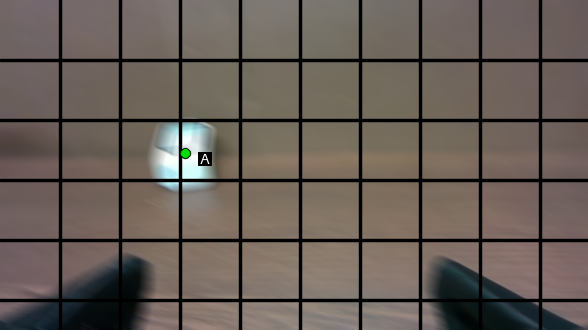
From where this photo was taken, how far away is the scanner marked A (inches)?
approximately 20.4 in
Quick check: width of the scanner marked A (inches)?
approximately 3.7 in
